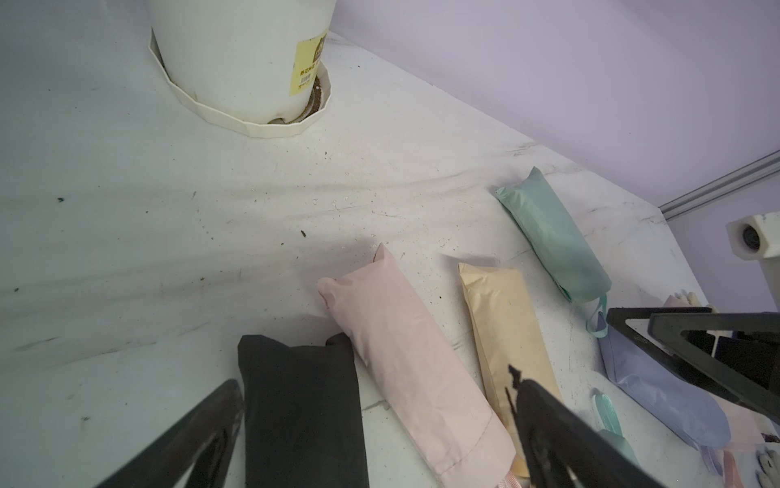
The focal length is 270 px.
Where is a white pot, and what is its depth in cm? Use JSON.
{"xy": [239, 49], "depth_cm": 19.7}
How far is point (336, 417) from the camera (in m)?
0.167
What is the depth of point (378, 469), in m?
0.193
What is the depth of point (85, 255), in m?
0.175
